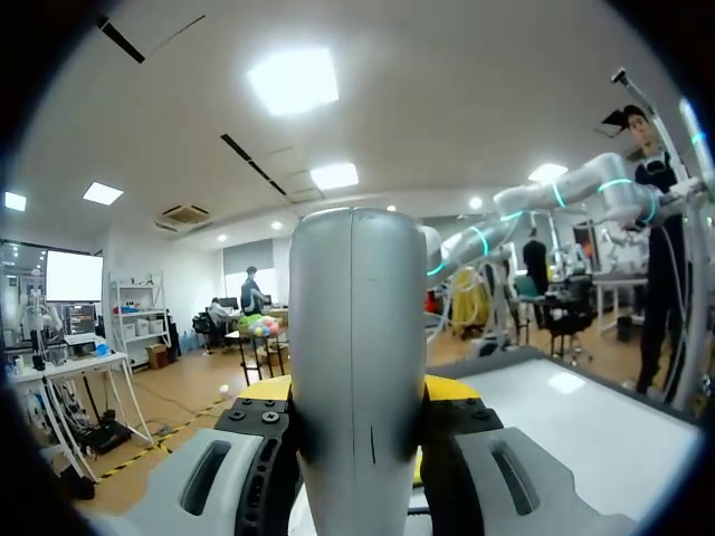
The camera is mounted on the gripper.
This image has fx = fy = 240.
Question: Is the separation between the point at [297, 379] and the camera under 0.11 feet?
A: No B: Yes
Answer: A: No

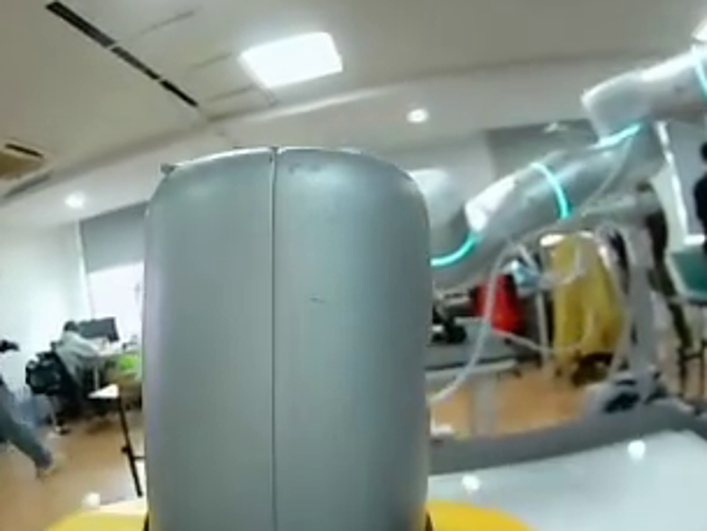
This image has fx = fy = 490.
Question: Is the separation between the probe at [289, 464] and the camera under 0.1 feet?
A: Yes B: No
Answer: B: No

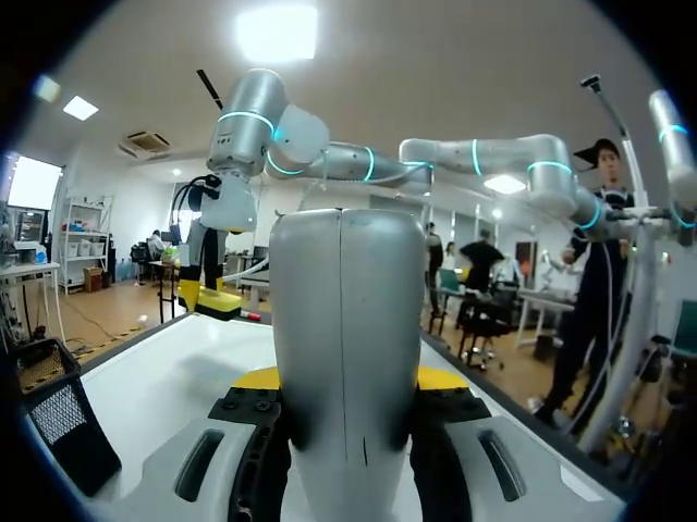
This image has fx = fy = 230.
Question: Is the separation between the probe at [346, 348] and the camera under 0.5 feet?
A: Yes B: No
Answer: A: Yes

